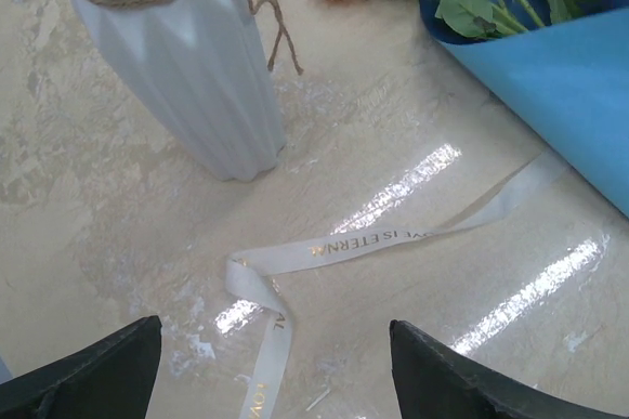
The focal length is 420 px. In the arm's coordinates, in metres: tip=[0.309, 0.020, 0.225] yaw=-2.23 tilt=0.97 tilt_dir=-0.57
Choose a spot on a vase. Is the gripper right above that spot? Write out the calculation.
Vase: pixel (187, 54)
Going straight down, the gripper lands at: (316, 318)
Error right in the image ≈ -0.045 m
Error up in the image ≈ 0.120 m
Image right, in the arm's axes = (cos(yaw), sin(yaw)) = (cos(-2.23), sin(-2.23)) = (-0.612, -0.790)
Image up, in the arm's axes = (-sin(yaw), cos(yaw)) = (0.790, -0.612)
Move = error right * image right + error up * image up = -0.045 * (-0.612, -0.790) + 0.120 * (0.790, -0.612) = (0.122, -0.038) m
Target = tip + move = (0.309, 0.020) + (0.122, -0.038) = (0.431, -0.018) m
Distance to move = sqrt(0.122^2 + (-0.038)^2) = 0.128 m
Lined up (within 0.02 m)? 0.128 >= 0.02, so no
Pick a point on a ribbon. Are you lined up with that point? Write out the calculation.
Ribbon: pixel (248, 265)
Going straight down, the gripper lands at: (316, 318)
Error right in the image ≈ -0.059 m
Error up in the image ≈ 0.044 m
Image right, in the arm's axes = (cos(yaw), sin(yaw)) = (cos(-2.23), sin(-2.23)) = (-0.612, -0.790)
Image up, in the arm's axes = (-sin(yaw), cos(yaw)) = (0.790, -0.612)
Move = error right * image right + error up * image up = -0.059 * (-0.612, -0.790) + 0.044 * (0.790, -0.612) = (0.071, 0.020) m
Target = tip + move = (0.309, 0.020) + (0.071, 0.020) = (0.380, 0.040) m
Distance to move = sqrt(0.071^2 + 0.020^2) = 0.074 m
Lined up (within 0.02 m)? 0.074 >= 0.02, so no
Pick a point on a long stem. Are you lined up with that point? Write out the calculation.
Long stem: pixel (534, 16)
Going straight down, the gripper lands at: (316, 318)
Error right in the image ≈ 0.181 m
Error up in the image ≈ 0.245 m
Image right, in the arm's axes = (cos(yaw), sin(yaw)) = (cos(-2.23), sin(-2.23)) = (-0.612, -0.790)
Image up, in the arm's axes = (-sin(yaw), cos(yaw)) = (0.790, -0.612)
Move = error right * image right + error up * image up = 0.181 * (-0.612, -0.790) + 0.245 * (0.790, -0.612) = (0.083, -0.293) m
Target = tip + move = (0.309, 0.020) + (0.083, -0.293) = (0.392, -0.273) m
Distance to move = sqrt(0.083^2 + (-0.293)^2) = 0.305 m
Lined up (within 0.02 m)? 0.305 >= 0.02, so no
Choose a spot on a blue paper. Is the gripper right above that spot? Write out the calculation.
Blue paper: pixel (565, 76)
Going straight down, the gripper lands at: (316, 318)
Error right in the image ≈ 0.194 m
Error up in the image ≈ 0.184 m
Image right, in the arm's axes = (cos(yaw), sin(yaw)) = (cos(-2.23), sin(-2.23)) = (-0.612, -0.790)
Image up, in the arm's axes = (-sin(yaw), cos(yaw)) = (0.790, -0.612)
Move = error right * image right + error up * image up = 0.194 * (-0.612, -0.790) + 0.184 * (0.790, -0.612) = (0.027, -0.266) m
Target = tip + move = (0.309, 0.020) + (0.027, -0.266) = (0.336, -0.246) m
Distance to move = sqrt(0.027^2 + (-0.266)^2) = 0.267 m
Lined up (within 0.02 m)? 0.267 >= 0.02, so no
